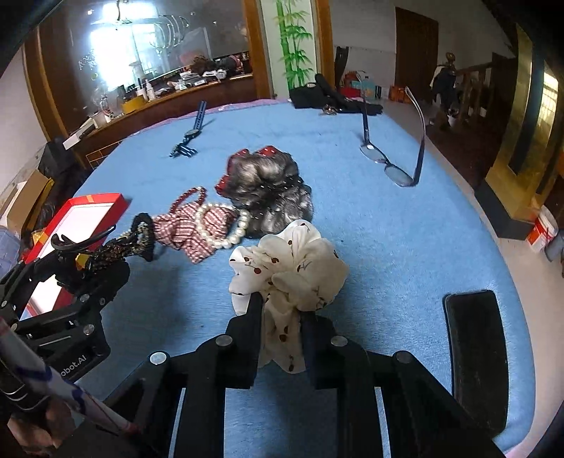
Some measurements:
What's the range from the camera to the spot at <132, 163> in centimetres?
43.2 cm
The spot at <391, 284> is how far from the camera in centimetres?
18.1 cm
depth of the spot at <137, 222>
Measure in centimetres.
22.9 cm
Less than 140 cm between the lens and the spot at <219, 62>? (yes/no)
yes
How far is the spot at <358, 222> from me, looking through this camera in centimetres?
23.4 cm
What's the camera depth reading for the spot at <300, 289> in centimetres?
9.6 cm
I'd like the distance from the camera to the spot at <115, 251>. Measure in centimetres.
11.3 cm
